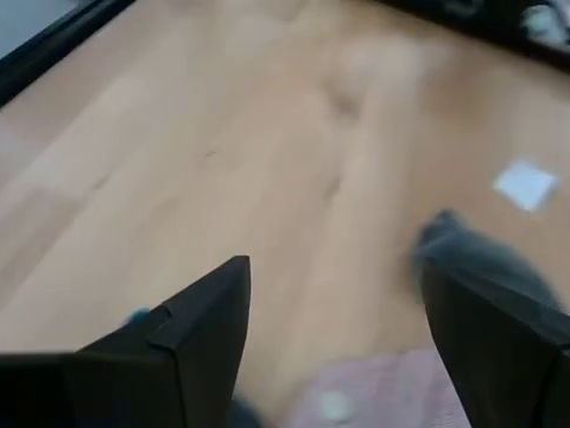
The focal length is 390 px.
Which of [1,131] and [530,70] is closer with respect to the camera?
[1,131]

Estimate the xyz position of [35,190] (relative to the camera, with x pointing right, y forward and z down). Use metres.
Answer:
(-0.152, 0.240, -0.014)

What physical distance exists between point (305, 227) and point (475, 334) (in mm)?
178

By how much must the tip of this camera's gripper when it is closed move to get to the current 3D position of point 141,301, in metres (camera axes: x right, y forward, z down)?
(-0.093, 0.103, 0.029)

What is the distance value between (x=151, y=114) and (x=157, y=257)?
11.9 centimetres

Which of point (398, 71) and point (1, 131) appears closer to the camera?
point (1, 131)

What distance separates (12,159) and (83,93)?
73 millimetres

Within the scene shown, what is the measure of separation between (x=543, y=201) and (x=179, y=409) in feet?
1.095

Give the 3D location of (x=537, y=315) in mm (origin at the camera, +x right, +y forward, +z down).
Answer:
(47, 68, 19)

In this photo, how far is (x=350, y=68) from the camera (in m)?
0.360

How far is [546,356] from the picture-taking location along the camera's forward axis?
2.30 inches

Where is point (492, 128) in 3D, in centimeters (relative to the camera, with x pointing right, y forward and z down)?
(19.1, 34.4, -7.8)

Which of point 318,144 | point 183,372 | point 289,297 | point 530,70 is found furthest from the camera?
point 530,70

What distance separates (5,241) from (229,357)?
0.196m

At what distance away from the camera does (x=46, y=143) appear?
0.261 metres

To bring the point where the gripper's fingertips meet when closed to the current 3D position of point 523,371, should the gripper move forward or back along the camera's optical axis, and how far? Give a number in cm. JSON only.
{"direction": "back", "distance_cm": 4.5}

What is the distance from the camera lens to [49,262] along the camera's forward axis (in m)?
0.216

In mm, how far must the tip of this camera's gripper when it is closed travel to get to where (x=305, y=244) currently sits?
138

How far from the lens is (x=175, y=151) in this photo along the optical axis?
10.71 inches

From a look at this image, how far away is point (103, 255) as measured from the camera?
223mm

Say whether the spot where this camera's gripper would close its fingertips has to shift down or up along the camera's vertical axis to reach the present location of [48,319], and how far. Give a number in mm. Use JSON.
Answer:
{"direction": "down", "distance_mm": 35}

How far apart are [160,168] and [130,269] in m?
0.075

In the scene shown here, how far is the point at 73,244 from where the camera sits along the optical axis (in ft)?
0.736

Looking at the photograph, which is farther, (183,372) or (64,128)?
(64,128)

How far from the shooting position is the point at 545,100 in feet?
1.263

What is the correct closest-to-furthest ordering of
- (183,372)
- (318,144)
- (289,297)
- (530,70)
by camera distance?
(183,372)
(289,297)
(318,144)
(530,70)

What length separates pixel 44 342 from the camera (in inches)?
7.65
